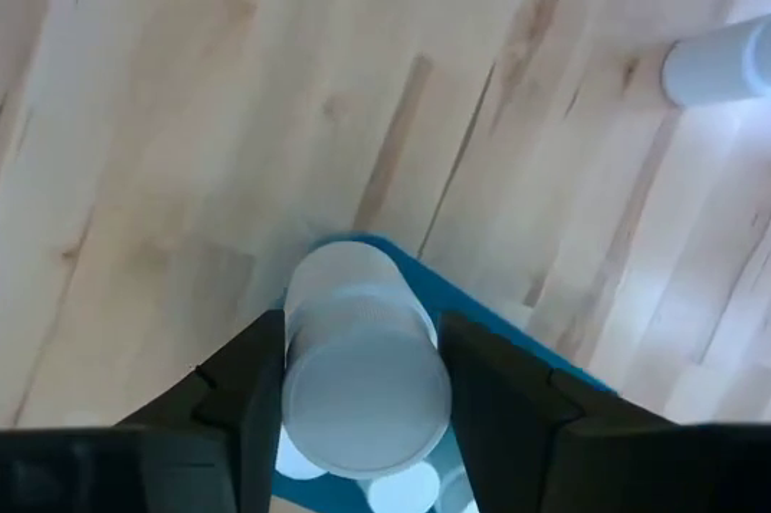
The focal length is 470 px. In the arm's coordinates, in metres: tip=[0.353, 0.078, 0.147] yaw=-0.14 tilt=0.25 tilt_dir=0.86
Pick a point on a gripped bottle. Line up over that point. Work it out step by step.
Gripped bottle: pixel (363, 358)
Where the gripper would land: (370, 335)
Error right in the picture ~ -0.006 m
Error up in the picture ~ 0.001 m
Picture right, in the arm's axes = (cos(yaw), sin(yaw)) = (cos(-0.14), sin(-0.14)) = (0.990, -0.140)
Picture up, in the arm's axes = (-sin(yaw), cos(yaw)) = (0.140, 0.990)
Move = error right * picture right + error up * picture up = -0.006 * (0.990, -0.140) + 0.001 * (0.140, 0.990) = (-0.006, 0.002) m
Target = tip + move = (0.353, 0.078) + (-0.006, 0.002) = (0.347, 0.080) m
Distance to move = sqrt((-0.006)**2 + 0.002**2) = 0.006 m
Already lined up (within 0.02 m)? 0.006 < 0.02, so yes
